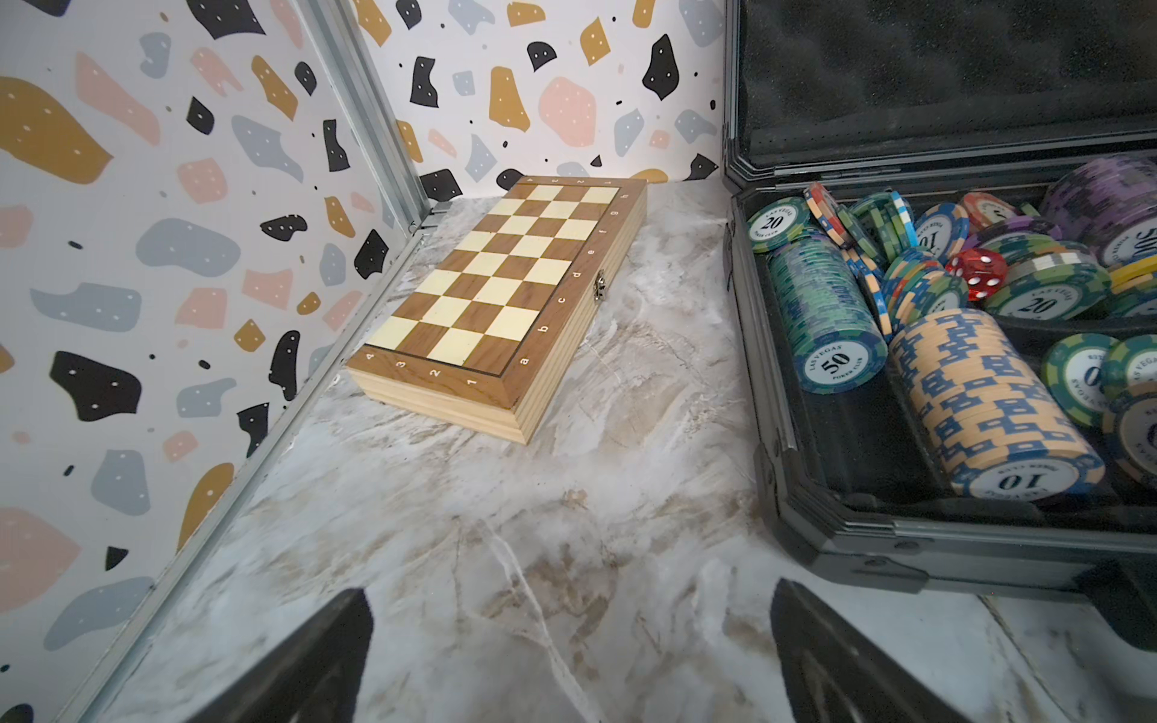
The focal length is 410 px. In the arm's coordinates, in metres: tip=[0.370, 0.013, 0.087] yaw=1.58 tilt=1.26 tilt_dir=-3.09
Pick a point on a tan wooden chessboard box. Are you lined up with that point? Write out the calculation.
Tan wooden chessboard box: at (467, 357)
Spot straight below the gripper: (601, 681)
Offset right in the picture ≈ -0.065 m
Offset up in the picture ≈ 0.139 m
Picture right, in the arm's axes = (cos(yaw), sin(yaw)) = (cos(1.58), sin(1.58)) = (-0.009, 1.000)
Picture up, in the arm's axes = (-sin(yaw), cos(yaw)) = (-1.000, -0.009)
Move = offset right * picture right + offset up * picture up = -0.065 * (-0.009, 1.000) + 0.139 * (-1.000, -0.009) = (-0.138, -0.066) m
New position = tip + move = (0.370, 0.013) + (-0.138, -0.066) = (0.232, -0.053) m
Length of the move = sqrt((-0.138)^2 + (-0.066)^2) = 0.153 m
Lined up (within 0.02 m)? 0.153 >= 0.02, so no
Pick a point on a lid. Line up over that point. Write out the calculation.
Lid: at (865, 84)
Spot straight below the gripper: (601, 681)
Offset right in the picture ≈ 0.181 m
Offset up in the picture ≈ 0.254 m
Picture right, in the arm's axes = (cos(yaw), sin(yaw)) = (cos(1.58), sin(1.58)) = (-0.009, 1.000)
Picture up, in the arm's axes = (-sin(yaw), cos(yaw)) = (-1.000, -0.009)
Move = offset right * picture right + offset up * picture up = 0.181 * (-0.009, 1.000) + 0.254 * (-1.000, -0.009) = (-0.256, 0.179) m
New position = tip + move = (0.370, 0.013) + (-0.256, 0.179) = (0.114, 0.192) m
Length of the move = sqrt((-0.256)^2 + 0.179^2) = 0.312 m
Already lined up (within 0.02 m)? 0.312 >= 0.02, so no
